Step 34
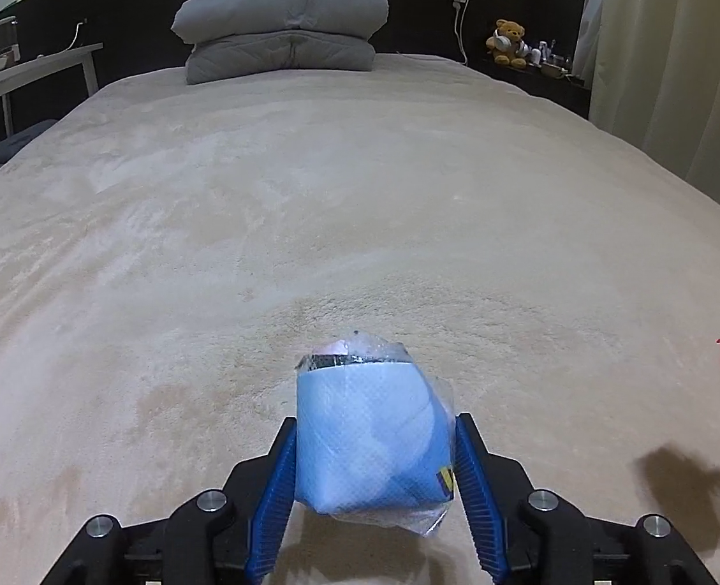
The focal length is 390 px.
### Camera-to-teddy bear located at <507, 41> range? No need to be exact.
approx. 154 centimeters

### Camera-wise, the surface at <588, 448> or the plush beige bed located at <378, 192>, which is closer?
the surface at <588, 448>

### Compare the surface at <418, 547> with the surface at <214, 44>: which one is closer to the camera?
the surface at <418, 547>

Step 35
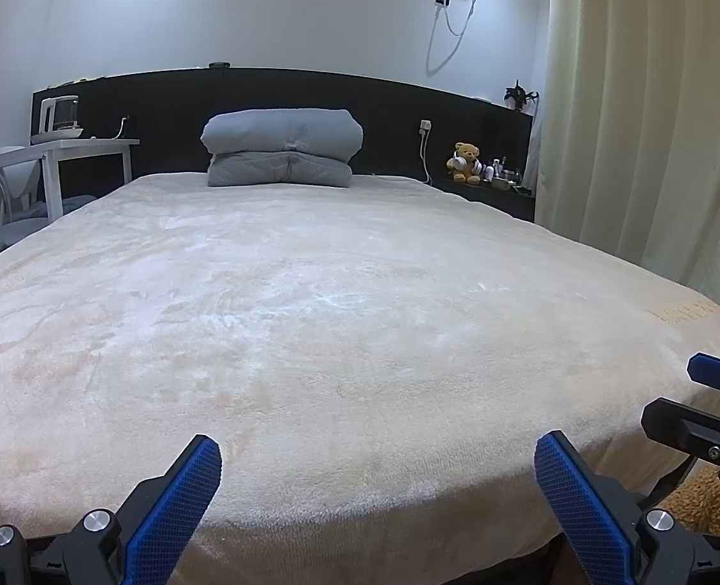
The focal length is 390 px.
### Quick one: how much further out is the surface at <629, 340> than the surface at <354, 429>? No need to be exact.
approx. 15 centimeters

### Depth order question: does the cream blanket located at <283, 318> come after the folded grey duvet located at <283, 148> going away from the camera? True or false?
false

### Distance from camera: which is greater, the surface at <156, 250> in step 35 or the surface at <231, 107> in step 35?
the surface at <231, 107> in step 35

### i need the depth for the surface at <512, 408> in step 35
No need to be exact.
approx. 30 centimeters

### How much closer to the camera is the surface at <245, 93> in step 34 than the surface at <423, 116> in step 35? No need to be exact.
134 centimeters

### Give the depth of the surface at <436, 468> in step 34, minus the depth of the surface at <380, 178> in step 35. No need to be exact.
-193 centimeters

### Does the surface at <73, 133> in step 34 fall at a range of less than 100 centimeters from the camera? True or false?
true

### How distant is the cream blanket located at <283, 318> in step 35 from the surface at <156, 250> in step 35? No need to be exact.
approx. 32 centimeters

